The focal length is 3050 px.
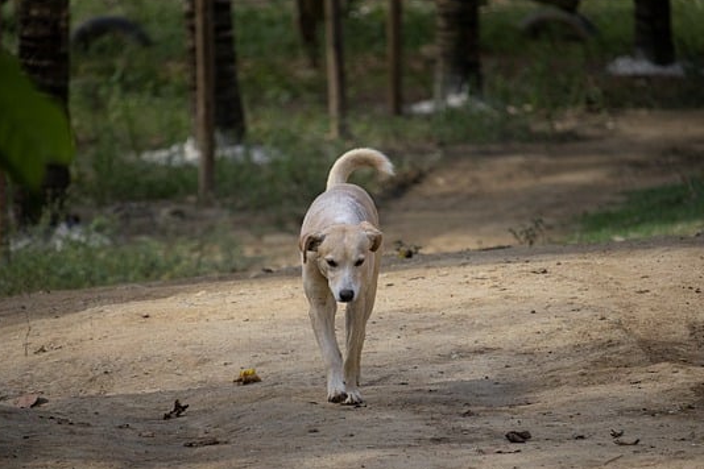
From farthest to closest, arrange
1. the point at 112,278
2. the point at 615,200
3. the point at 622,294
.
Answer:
the point at 615,200, the point at 112,278, the point at 622,294

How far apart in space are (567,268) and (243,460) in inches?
310

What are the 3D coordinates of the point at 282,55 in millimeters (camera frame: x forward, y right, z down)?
(56186, -1273, -3286)

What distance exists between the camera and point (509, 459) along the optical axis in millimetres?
12934

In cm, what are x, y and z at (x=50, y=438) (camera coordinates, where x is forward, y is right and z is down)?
(1401, -138, 94)

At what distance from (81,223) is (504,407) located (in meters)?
16.9

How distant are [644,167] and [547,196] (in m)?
3.04

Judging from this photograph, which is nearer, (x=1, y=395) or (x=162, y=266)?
(x=1, y=395)

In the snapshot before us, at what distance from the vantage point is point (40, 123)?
21.6 feet

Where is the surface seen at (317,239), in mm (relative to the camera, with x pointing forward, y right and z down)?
(15022, -172, 23)

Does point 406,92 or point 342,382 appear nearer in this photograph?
point 342,382

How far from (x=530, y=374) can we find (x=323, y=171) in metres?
19.0

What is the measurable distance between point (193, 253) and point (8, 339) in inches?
353

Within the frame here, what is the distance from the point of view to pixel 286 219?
106 ft

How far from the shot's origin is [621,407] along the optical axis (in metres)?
14.7

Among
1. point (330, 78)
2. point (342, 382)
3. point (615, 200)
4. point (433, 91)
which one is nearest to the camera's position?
point (342, 382)

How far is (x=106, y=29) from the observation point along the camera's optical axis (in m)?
55.8

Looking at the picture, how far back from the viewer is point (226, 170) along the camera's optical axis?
36.1 m

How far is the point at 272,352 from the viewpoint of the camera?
1795 centimetres

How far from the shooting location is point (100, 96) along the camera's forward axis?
47.8 metres

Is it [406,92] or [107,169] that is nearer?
[107,169]

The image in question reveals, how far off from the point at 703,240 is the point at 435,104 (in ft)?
77.9

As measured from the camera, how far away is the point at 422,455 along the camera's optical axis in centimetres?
1326
